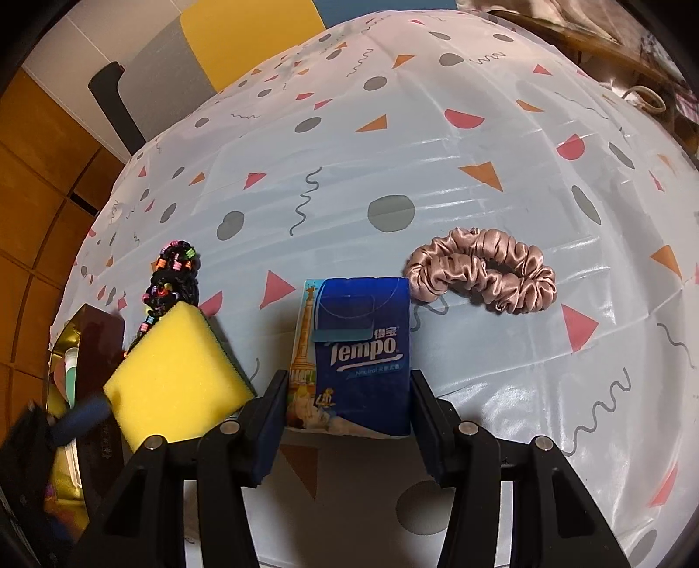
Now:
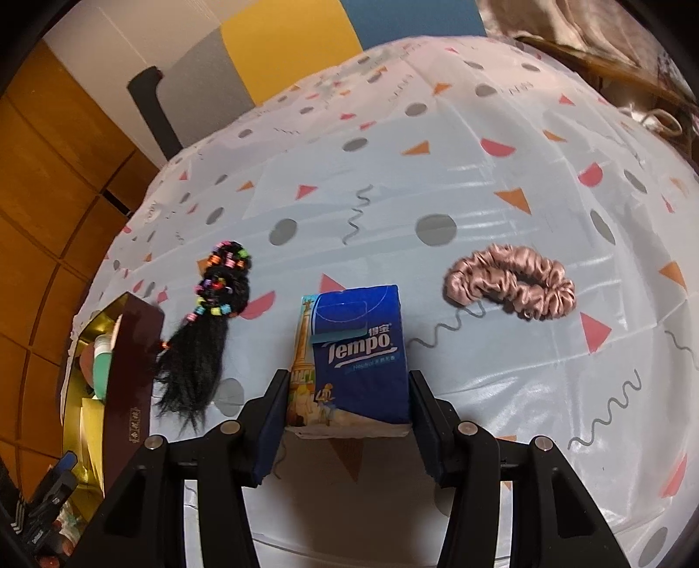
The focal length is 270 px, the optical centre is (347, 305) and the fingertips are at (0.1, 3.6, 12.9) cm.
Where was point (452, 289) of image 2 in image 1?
[411, 286]
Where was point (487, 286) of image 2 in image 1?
[450, 278]
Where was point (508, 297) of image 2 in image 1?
[476, 287]
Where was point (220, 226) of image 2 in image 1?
[172, 224]
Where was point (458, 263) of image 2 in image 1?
[416, 254]
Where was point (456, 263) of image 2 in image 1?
[414, 254]
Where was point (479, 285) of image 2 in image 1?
[441, 277]
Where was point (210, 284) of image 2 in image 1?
[156, 291]
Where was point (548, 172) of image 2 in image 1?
[522, 144]
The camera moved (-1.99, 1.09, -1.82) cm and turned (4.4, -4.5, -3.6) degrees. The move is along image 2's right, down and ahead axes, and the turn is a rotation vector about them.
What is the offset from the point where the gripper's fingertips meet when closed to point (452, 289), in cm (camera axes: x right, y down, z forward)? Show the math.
Match in image 1: (411, 286)
Lens distortion: too large to triangulate
Depth ≈ 14.9 cm
Right of the camera ≈ 6.1 cm
Down from the camera ≈ -1.0 cm
Offset = (right, down, depth) − fingertips = (6.1, -1.0, 14.9) − (0.1, 3.6, 12.9) = (6.0, -4.6, 2.0) cm
If I closed now, would that point be between the fingertips? no
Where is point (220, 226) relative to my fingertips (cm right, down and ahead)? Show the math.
Match in image 1: (172, 224)
Lens distortion: too large to triangulate
Depth ≈ 29.4 cm
Right of the camera ≈ -15.5 cm
Down from the camera ≈ -9.6 cm
Offset = (right, down, depth) − fingertips = (-15.5, -9.6, 29.4) − (0.1, 3.6, 12.9) = (-15.6, -13.2, 16.5) cm
If I closed now, would that point be between the fingertips? no
